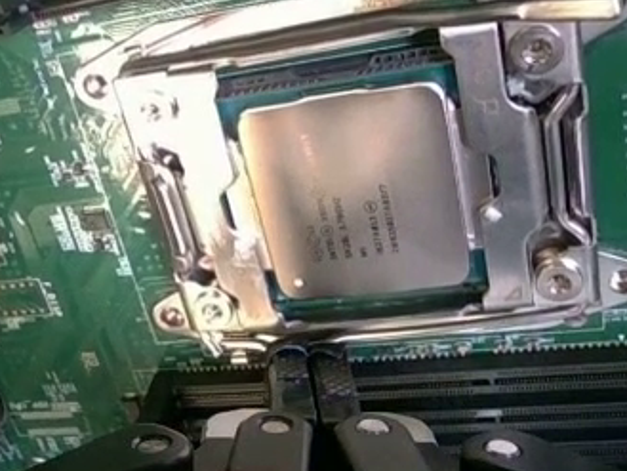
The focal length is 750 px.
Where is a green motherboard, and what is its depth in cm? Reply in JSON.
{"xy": [0, 225], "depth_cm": 17.1}
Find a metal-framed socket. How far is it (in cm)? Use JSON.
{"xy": [523, 102], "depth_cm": 13.1}
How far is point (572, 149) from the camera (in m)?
0.133
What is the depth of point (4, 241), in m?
0.173
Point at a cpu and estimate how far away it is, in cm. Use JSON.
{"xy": [364, 193], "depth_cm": 14.0}
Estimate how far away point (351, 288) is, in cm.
15.0
